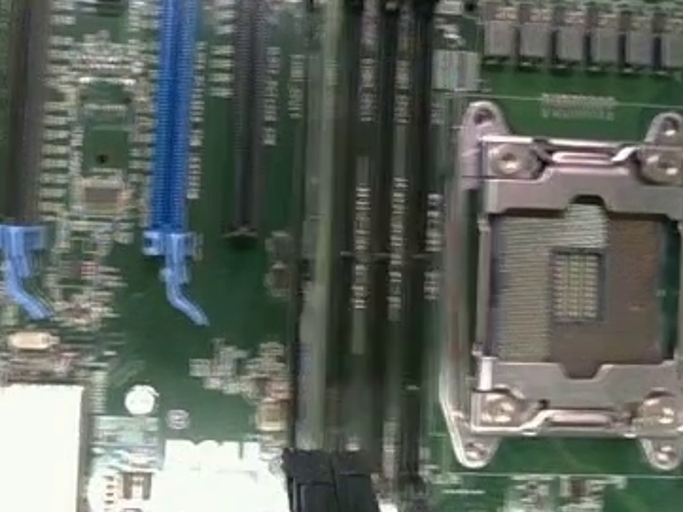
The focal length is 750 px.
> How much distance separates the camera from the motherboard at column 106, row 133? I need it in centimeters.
The camera is 20 centimeters from the motherboard at column 106, row 133.
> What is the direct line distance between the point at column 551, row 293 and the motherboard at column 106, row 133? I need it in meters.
It comes to 0.13 meters.
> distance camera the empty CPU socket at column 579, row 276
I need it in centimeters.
Maybe 22 centimeters.
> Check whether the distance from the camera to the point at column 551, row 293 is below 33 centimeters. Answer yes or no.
Yes
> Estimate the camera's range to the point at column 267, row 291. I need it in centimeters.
Depth: 21 centimeters.
